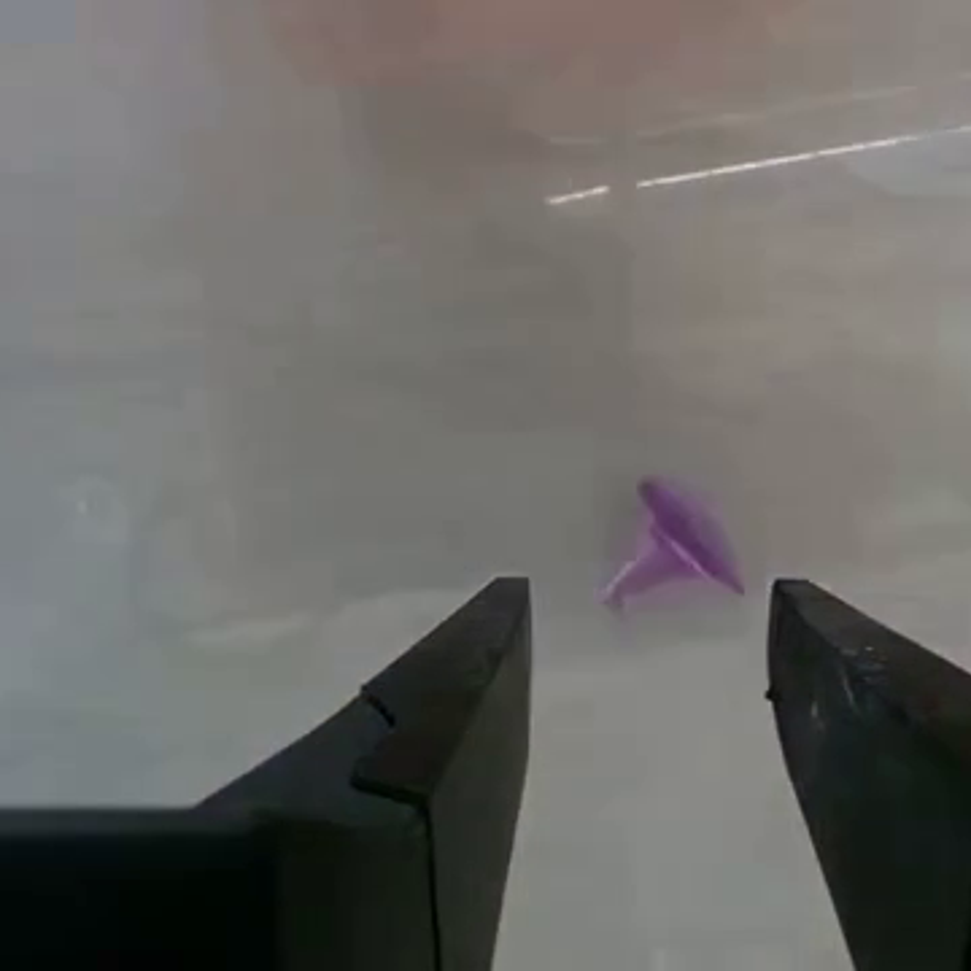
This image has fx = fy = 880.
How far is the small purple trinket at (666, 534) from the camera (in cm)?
14.9
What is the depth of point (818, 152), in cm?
13.8
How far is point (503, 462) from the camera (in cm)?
14.4
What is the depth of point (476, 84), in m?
0.13
